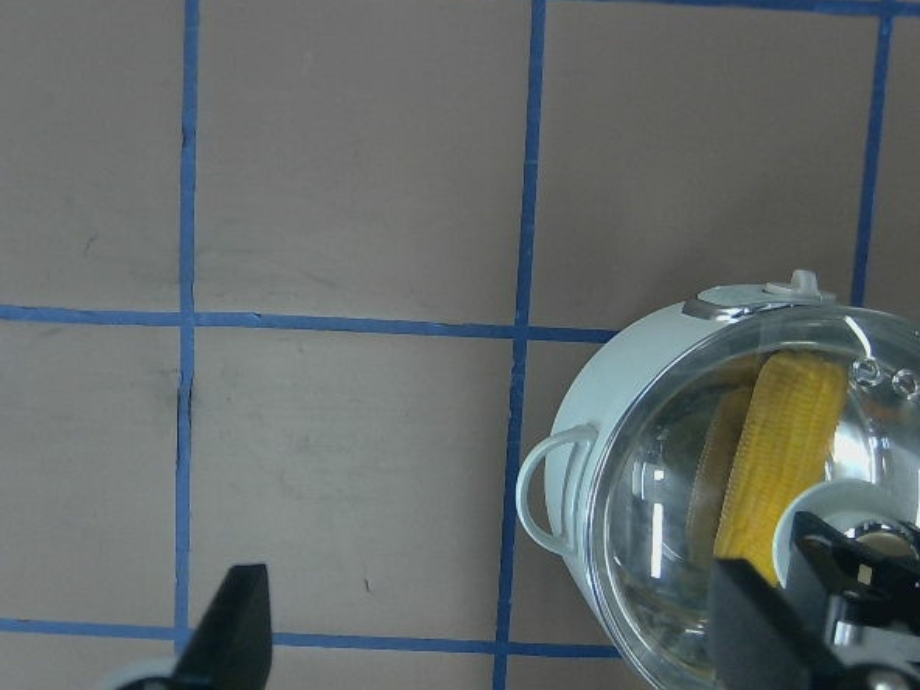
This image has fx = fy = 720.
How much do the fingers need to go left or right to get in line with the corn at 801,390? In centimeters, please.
Roughly 21.1 centimeters right for the corn at 801,390.
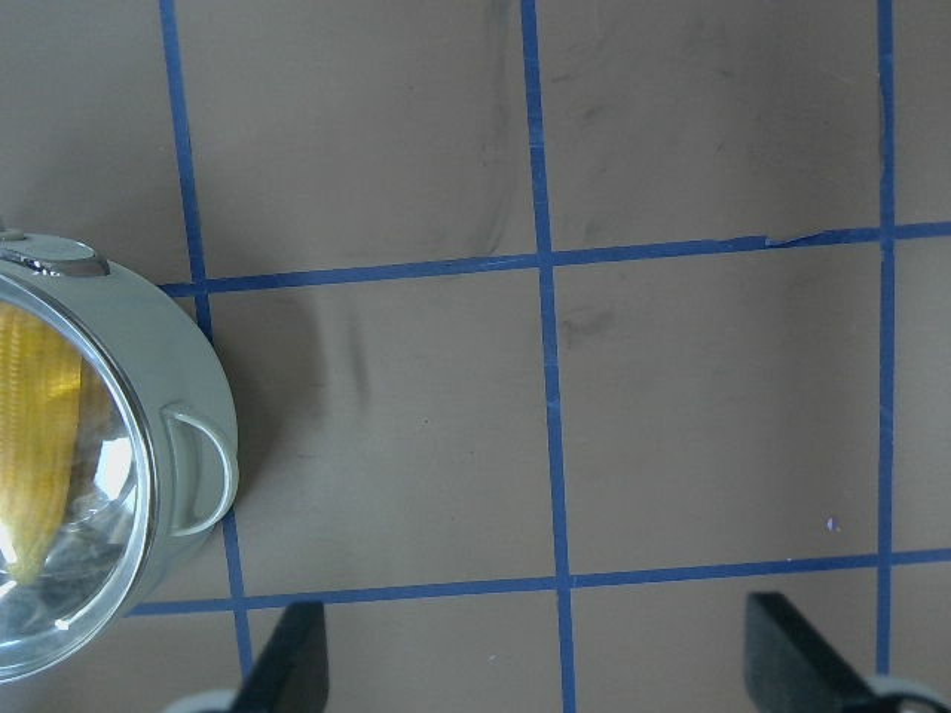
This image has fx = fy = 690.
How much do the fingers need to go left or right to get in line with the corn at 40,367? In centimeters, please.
Roughly 26.9 centimeters left for the corn at 40,367.
